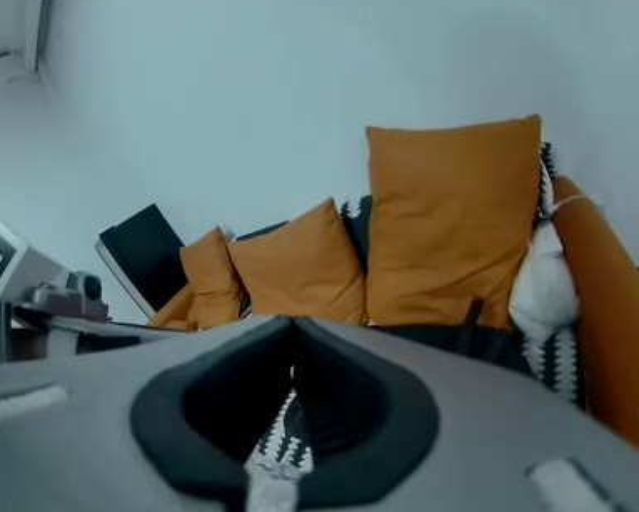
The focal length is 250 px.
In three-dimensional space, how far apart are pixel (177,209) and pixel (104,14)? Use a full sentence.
The distance from pixel (177,209) to pixel (104,14) is 45.7 inches.
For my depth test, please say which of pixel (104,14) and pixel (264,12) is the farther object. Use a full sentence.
Of pixel (104,14) and pixel (264,12), the one sitting further away is pixel (104,14).
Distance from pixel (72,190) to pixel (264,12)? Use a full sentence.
Measured point to point, pixel (264,12) and pixel (72,190) are 81.1 inches apart.
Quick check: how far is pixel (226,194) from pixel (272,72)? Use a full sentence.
The 3D distance between pixel (226,194) and pixel (272,72) comes to 22.8 inches.
